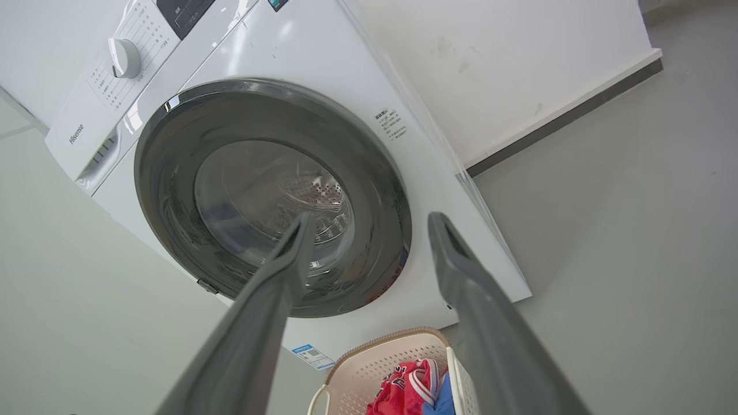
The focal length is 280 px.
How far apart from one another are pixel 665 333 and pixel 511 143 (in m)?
0.72

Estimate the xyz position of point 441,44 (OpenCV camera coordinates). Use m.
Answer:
(0.235, -0.499, 0.884)

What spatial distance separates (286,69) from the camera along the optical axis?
39.5 cm

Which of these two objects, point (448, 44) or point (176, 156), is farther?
point (448, 44)

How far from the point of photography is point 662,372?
0.40m

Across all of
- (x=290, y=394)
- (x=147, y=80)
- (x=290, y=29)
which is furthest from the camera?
(x=290, y=394)

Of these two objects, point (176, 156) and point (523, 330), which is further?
point (176, 156)

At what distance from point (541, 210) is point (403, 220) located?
53.6 centimetres

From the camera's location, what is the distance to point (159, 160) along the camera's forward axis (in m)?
0.46

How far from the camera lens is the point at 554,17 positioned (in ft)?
2.67

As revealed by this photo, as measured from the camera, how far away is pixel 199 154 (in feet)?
1.52

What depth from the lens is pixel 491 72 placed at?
0.91m

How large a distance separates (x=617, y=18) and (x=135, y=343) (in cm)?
198.9

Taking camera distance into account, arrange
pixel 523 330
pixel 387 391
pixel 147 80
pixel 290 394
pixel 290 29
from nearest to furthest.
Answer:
pixel 523 330 → pixel 290 29 → pixel 147 80 → pixel 387 391 → pixel 290 394

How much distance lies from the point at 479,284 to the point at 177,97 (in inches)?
18.46

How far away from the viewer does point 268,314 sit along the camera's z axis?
7.1cm

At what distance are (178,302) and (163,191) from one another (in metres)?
1.03

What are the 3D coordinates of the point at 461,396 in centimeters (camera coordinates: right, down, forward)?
(14.0, 28.5, 41.1)

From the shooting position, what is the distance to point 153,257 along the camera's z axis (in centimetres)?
126.8

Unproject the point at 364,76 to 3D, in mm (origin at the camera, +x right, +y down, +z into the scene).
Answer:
(-2, -174, 390)

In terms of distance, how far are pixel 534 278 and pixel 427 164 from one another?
1.398ft

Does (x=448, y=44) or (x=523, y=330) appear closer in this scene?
(x=523, y=330)

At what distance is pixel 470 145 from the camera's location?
1045 millimetres
